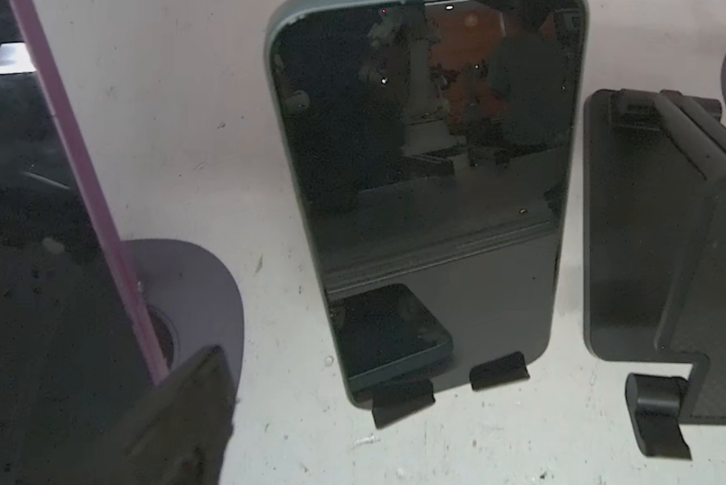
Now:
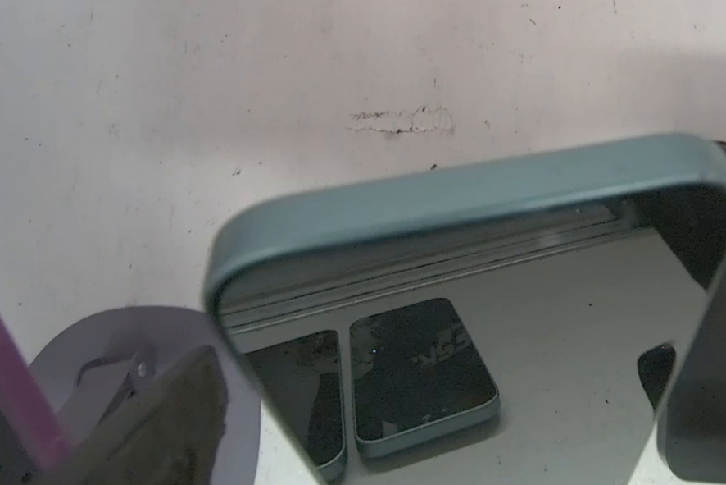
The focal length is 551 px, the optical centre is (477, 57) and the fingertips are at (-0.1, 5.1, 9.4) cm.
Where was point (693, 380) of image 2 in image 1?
[605, 281]
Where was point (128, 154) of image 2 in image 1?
[125, 112]
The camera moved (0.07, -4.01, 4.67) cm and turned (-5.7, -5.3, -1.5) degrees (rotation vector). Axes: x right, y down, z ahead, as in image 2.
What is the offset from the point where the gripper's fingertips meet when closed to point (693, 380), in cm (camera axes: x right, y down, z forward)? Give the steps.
Same point in image 1: (605, 281)
Lens distortion: small
Corrected for the turn = (605, 281) rotated by (5.7, 5.3, 1.5) degrees = (649, 228)
Parallax in y = 228 - 380 = -152 px
Pixels from centre = 228 - 57 = 171 px
Depth = (focal length × move down - pixels from centre × move ahead) / parallax = (551 × (-4.01) - 171 × 4.67) / (-152) = (-2209.51 - 798.57) / (-152) = -3008.08 / (-152) = 19.8 cm
Right of the camera ≈ 7.6 cm
Down from the camera ≈ 10.8 cm
Offset = (right, down, depth) - fingertips = (7.6, 10.8, 19.8) - (-0.1, 5.1, 9.4) = (7.7, 5.7, 10.4) cm
Between the fingers? no
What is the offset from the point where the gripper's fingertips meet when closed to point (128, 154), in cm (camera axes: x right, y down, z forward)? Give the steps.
Same point in image 1: (125, 112)
Lens distortion: small
Corrected for the turn = (125, 112) rotated by (5.7, 5.3, 1.5) degrees = (194, 47)
Parallax in y = 47 - 154 = -107 px
Pixels from centre = 47 - 57 = -10 px
Depth = (focal length × move down - pixels from centre × move ahead) / parallax = (551 × (-4.01) - (-10) × 4.67) / (-107) = (-2209.51 - (-46.7)) / (-107) = -2162.81 / (-107) = 20.2 cm
Right of the camera ≈ -13.0 cm
Down from the camera ≈ 3.4 cm
Offset = (right, down, depth) - fingertips = (-13.0, 3.4, 20.2) - (-0.1, 5.1, 9.4) = (-12.9, -1.7, 10.8) cm
Between the fingers? no
